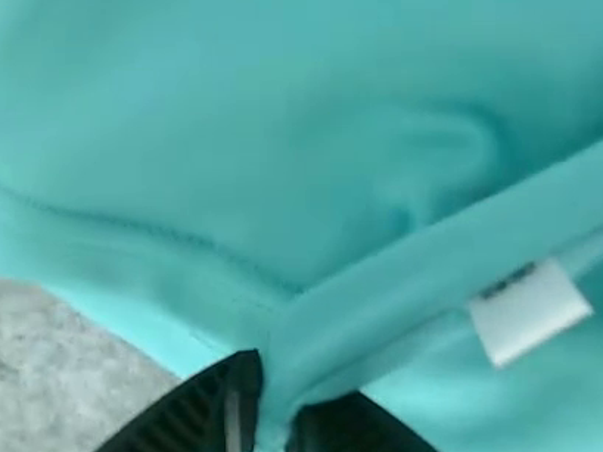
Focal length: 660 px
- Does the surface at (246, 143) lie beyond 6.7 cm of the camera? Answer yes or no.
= Yes
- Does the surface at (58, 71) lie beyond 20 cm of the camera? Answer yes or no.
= No
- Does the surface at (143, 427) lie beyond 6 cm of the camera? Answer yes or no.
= Yes
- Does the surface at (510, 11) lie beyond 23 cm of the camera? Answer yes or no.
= No
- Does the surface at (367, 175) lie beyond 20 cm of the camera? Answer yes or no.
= No
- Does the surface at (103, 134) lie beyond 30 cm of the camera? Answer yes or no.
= No
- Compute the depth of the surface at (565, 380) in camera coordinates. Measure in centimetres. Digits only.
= 12.3
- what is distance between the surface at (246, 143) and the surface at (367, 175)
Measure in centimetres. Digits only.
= 2.3
